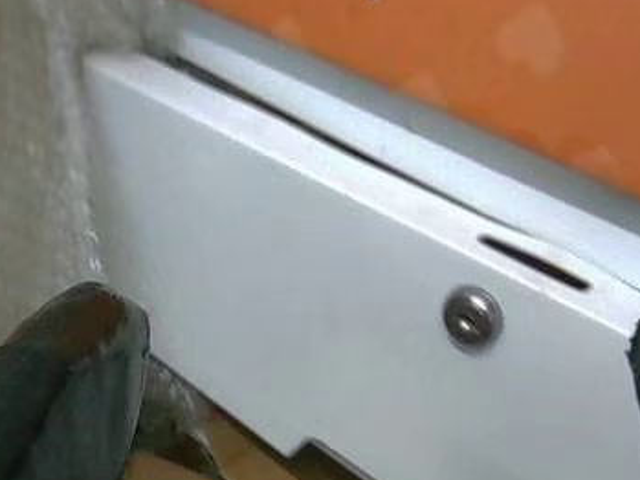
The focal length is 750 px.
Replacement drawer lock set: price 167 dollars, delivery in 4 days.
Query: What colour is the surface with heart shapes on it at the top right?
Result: It is orange.
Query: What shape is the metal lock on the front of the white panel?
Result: The lock is round.
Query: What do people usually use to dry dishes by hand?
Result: A dish towel.
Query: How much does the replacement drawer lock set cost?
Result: It costs 167 dollars.
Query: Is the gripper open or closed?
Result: The gripper looks open, with its fingers at opposite sides of the photo.
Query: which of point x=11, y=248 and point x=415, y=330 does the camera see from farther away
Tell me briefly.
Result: Point x=11, y=248 is further away.
